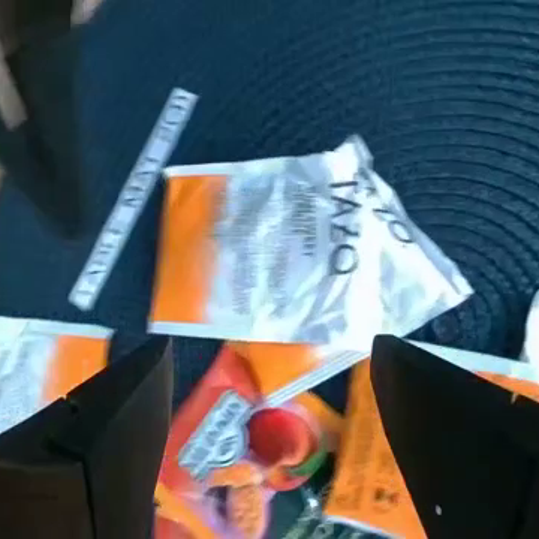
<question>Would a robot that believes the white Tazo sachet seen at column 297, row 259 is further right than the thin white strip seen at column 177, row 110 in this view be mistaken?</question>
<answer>No.</answer>
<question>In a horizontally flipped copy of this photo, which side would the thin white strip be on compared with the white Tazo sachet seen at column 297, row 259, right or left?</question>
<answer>Right.</answer>
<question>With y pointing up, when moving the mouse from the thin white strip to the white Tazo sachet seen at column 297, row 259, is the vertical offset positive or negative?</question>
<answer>Negative.</answer>
